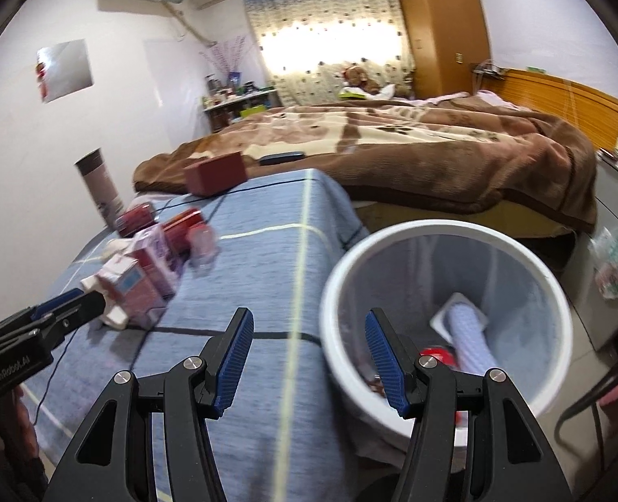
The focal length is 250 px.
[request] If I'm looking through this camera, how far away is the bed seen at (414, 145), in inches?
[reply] ~23.0 inches
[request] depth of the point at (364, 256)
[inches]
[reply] ~9.7 inches
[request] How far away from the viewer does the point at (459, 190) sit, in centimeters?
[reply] ~53.4 centimeters
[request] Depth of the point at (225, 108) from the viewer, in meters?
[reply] ~2.148 meters
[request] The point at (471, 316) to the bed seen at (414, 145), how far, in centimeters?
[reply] ~50.3 centimeters
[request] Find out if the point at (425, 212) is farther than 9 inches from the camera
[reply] yes
